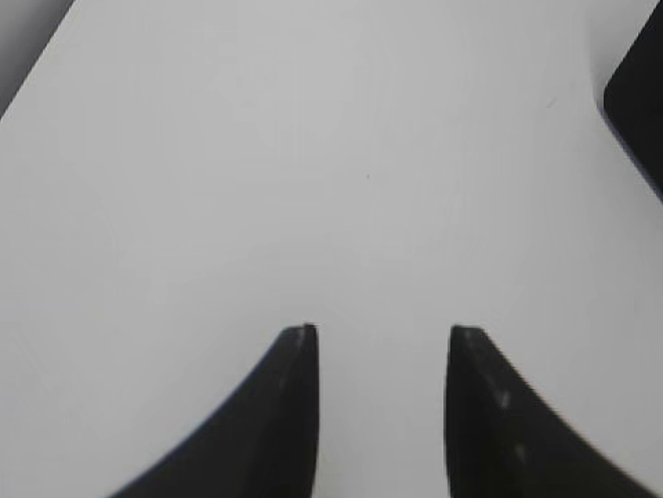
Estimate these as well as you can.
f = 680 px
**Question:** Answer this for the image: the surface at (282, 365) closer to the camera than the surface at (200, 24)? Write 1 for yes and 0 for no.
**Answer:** 1

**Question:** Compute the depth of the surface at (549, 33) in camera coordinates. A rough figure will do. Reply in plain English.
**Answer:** The estimated depth of the surface at (549, 33) from the camera is 22 in.

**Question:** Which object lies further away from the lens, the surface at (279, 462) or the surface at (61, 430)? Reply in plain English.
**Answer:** Given the surface at (279, 462) and the surface at (61, 430), the farther one from the lens is the surface at (61, 430).

